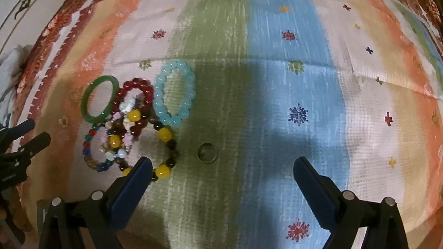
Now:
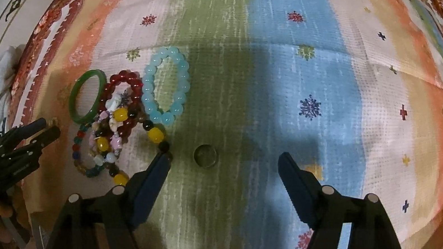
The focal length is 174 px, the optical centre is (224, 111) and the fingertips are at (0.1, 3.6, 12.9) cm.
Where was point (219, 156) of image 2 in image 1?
[219, 154]
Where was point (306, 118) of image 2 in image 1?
[295, 123]
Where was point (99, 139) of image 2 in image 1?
[112, 136]
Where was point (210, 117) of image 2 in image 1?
[212, 121]
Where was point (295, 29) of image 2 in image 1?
[287, 46]
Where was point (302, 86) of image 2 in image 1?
[292, 97]
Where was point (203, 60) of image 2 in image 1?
[207, 73]
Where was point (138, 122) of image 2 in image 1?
[149, 122]
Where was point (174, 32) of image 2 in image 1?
[182, 47]
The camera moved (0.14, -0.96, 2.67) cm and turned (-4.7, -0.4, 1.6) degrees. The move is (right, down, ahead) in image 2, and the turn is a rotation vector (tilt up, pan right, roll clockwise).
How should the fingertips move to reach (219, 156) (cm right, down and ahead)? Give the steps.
In image 1: (219, 154)
Lens distortion: small
Corrected for the turn = (219, 154) rotated by (4.7, 0.4, -1.6) degrees = (221, 139)
Parallax in y = 139 - 156 = -17 px
Pixels from centre = 139 - 111 = 28 px
Depth = (focal length * move down - pixels from centre * move ahead) / parallax = (174 * (-0.96) - 28 * 2.67) / (-17) = (-167.04 - 74.76) / (-17) = -241.8 / (-17) = 14.2 cm
Right of the camera = (x - centre x) * depth / focal length = (219 - 224) * 14.2 / 174 = -0.4 cm
Down from the camera = (y - centre y) * depth / focal length = (156 - 111) * 14.2 / 174 = 3.7 cm
From the fingertips = (right, down, depth) - fingertips = (-0.4, 3.7, 14.2) - (0.1, 3.6, 12.9) = (-0.5, 0.1, 1.3) cm
Between the fingers? maybe
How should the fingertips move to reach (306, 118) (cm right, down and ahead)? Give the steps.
In image 1: (295, 123)
Lens distortion: too large to triangulate
Estimated depth ≈ 14.0 cm
Right of the camera ≈ 7.2 cm
Down from the camera ≈ 0.6 cm
From the fingertips = (right, down, depth) - fingertips = (7.2, 0.6, 14.0) - (0.1, 3.6, 12.9) = (7.1, -3.0, 1.1) cm
Between the fingers? no
